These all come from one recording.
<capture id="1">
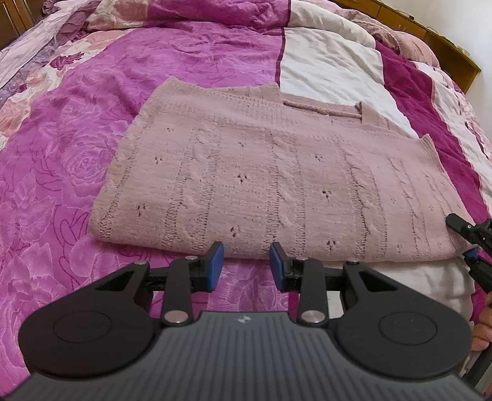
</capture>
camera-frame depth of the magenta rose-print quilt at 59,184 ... 18 cm
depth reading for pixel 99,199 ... 15 cm
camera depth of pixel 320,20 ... 48 cm
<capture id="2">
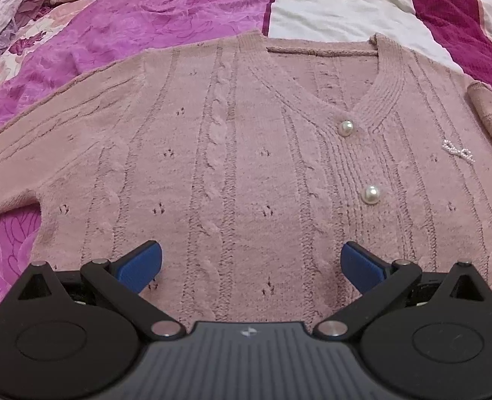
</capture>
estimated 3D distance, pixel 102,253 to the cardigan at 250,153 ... 13 cm
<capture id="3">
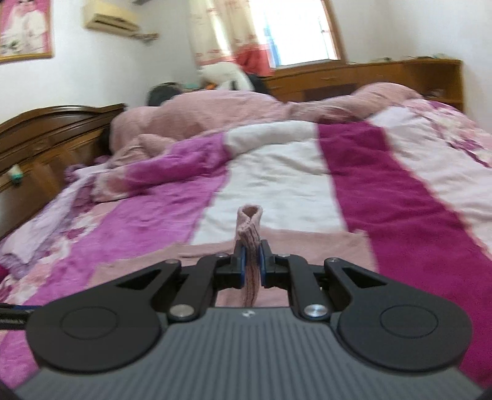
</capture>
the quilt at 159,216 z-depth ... 56 cm
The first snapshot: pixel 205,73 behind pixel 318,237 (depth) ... 16 cm
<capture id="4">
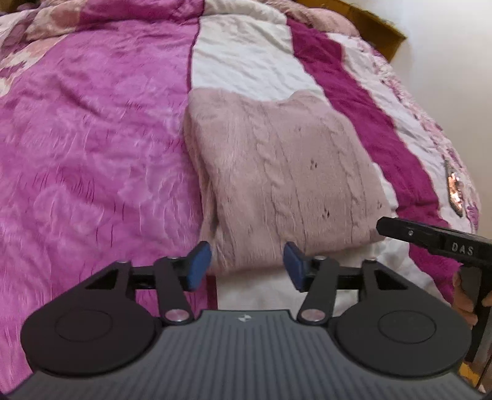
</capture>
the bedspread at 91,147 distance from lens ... 22 cm
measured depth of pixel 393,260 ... 26 cm
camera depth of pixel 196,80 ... 36 cm
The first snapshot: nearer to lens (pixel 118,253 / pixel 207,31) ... pixel 118,253
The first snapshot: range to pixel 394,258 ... 18 cm
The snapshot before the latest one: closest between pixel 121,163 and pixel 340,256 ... pixel 340,256
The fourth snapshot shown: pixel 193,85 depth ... 35 cm
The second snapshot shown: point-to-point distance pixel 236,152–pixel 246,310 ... 11 cm
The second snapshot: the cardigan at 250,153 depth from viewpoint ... 21 cm
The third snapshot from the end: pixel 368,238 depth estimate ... 16 cm
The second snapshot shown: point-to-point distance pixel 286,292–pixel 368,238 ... 6 cm
